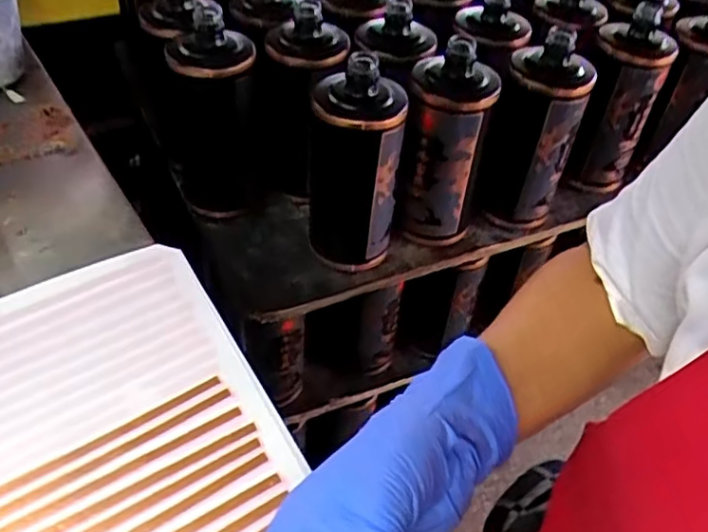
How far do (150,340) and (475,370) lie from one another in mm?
229

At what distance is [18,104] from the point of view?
66.7 centimetres

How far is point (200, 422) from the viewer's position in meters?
0.385

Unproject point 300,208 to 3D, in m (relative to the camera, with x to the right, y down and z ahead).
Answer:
(-0.057, -0.061, 0.692)

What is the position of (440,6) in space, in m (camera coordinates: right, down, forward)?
(0.083, -0.248, 0.620)

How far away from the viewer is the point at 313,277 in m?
0.617

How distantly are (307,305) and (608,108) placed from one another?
37.0cm

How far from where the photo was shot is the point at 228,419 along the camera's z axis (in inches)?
15.21

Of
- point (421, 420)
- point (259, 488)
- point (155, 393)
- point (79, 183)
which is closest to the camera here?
point (421, 420)

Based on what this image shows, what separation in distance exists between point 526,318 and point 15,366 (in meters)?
0.320

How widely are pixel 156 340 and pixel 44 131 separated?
0.989ft

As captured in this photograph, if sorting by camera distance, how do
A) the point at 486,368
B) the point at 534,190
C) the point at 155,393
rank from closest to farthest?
the point at 486,368, the point at 155,393, the point at 534,190

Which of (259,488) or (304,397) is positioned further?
(304,397)

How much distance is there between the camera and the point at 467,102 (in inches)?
22.27

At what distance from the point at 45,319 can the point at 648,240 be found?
377mm

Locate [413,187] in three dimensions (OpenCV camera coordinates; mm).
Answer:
(56, -74, 616)

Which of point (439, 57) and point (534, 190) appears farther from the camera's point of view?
point (534, 190)

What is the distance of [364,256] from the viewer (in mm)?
615

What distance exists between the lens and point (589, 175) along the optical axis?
0.724 meters

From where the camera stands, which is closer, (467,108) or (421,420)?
(421,420)

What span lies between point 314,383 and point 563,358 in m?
0.443

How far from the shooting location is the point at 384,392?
78.9cm

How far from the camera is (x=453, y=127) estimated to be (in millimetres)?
571
